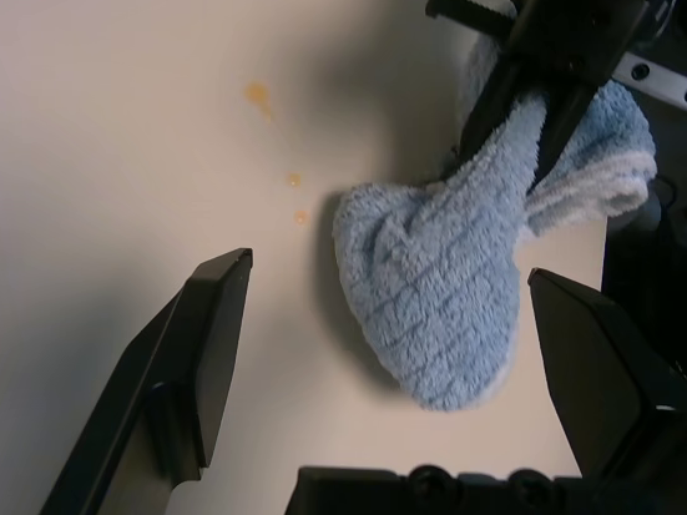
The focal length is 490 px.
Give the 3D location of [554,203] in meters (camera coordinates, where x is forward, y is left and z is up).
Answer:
(0.236, -0.102, 0.026)

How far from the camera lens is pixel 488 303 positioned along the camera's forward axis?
205 mm

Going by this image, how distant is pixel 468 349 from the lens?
0.671 ft

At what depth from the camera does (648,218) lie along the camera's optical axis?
60.3 centimetres

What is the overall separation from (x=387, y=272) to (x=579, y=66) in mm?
115

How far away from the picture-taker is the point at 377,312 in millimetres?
217

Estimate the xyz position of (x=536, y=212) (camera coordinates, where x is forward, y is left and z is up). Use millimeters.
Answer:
(238, -94, 22)

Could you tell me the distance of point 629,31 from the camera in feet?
0.606

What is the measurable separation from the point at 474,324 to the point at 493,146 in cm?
7.7

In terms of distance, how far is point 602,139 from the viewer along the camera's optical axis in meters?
0.228

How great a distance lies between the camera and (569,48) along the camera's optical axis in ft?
0.631

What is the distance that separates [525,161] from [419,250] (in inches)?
2.35

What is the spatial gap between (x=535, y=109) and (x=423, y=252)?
0.080 metres

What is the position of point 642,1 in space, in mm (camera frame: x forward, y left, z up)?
(180, -112, 95)

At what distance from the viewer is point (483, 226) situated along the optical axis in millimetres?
204

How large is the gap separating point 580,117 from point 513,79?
0.033m

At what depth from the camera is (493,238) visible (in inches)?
8.03
